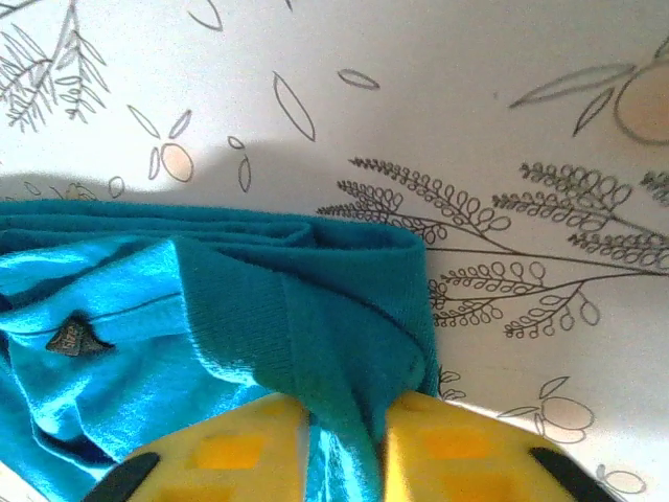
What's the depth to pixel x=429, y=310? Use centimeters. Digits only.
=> 8.1
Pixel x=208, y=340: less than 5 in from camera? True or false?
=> true
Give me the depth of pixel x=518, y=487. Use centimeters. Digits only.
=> 5.6
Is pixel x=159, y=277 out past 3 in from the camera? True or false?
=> true
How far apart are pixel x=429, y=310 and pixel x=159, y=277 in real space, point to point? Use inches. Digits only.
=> 2.4
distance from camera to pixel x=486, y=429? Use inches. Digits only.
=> 2.7
